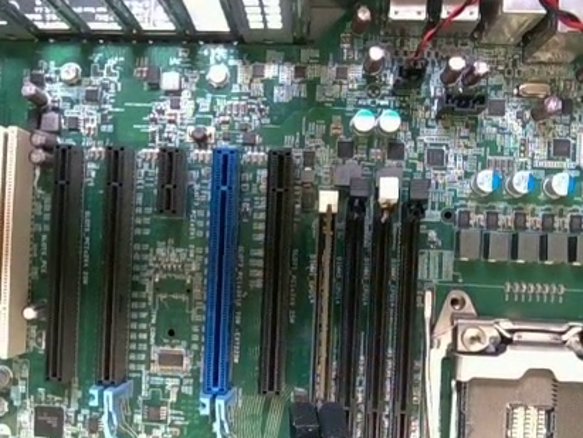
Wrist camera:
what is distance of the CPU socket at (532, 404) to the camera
20.1 cm from the camera.
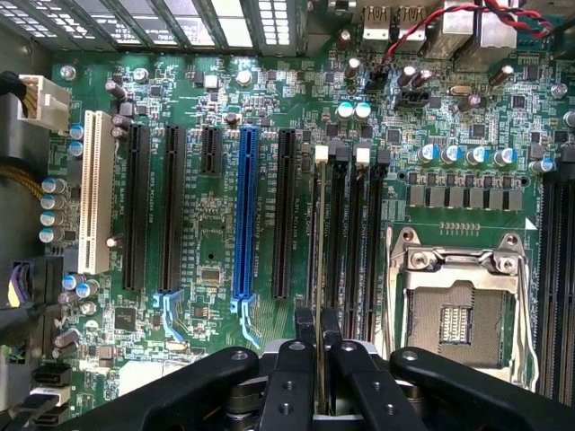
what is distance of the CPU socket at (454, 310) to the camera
18.8 cm from the camera.
